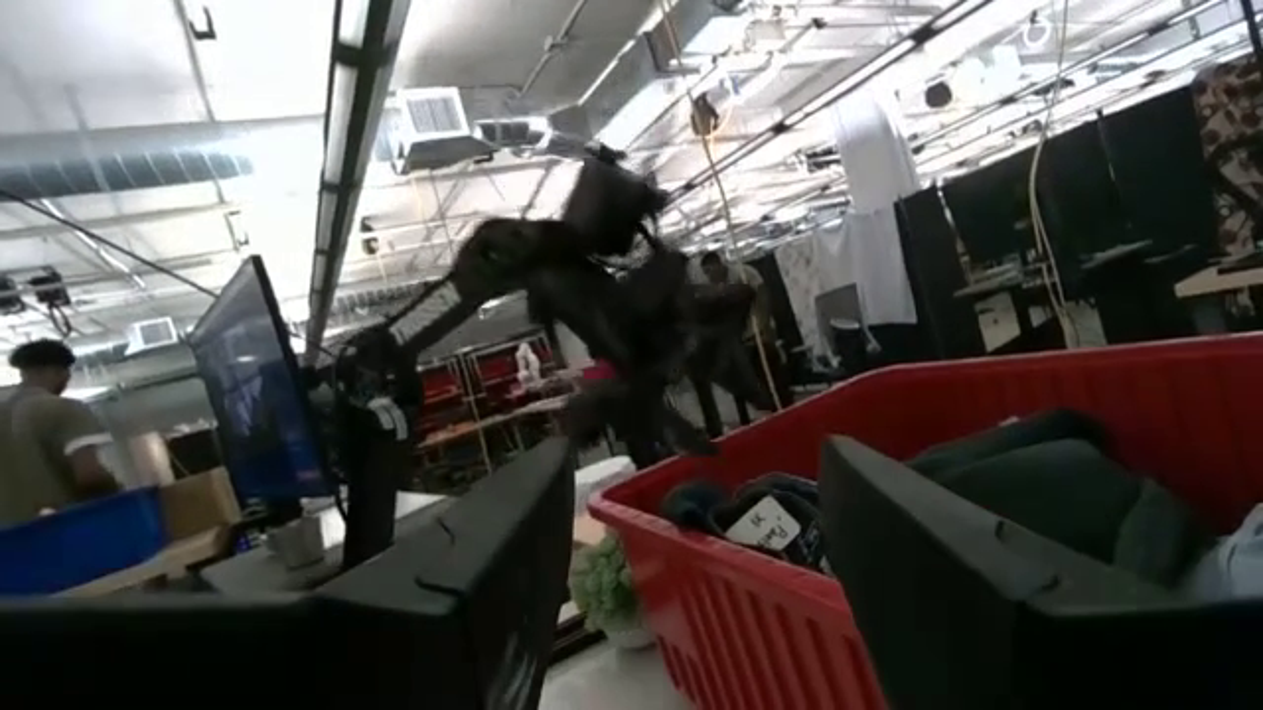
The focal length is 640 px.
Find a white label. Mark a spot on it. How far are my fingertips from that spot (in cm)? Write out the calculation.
Where the fingertips would meet: pixel (697, 466), depth ≈ 10.9 cm
White label: pixel (764, 529), depth ≈ 49.4 cm
Forward = object depth − fingertip depth = 49.4 − 10.9 = 38.5 cm
Right of the fingertips ≈ 8.9 cm
Down from the fingertips ≈ 11.4 cm
Total distance = √(forward² + right² + down²) = √(38.5² + 8.9² + 11.4²) = 41.1 cm
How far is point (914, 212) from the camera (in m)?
3.606
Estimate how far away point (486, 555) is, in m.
0.067
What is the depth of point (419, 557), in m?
0.065
